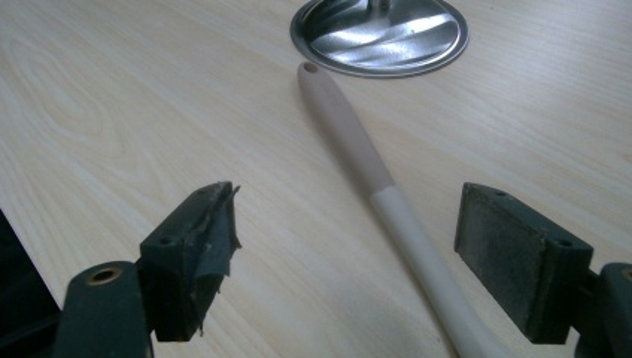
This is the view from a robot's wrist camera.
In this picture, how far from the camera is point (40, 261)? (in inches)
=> 6.2 inches
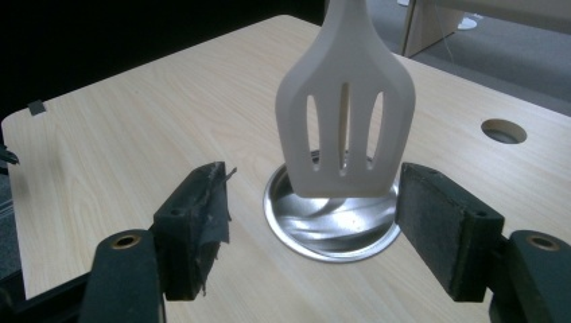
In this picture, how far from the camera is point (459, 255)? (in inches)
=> 2.8 inches
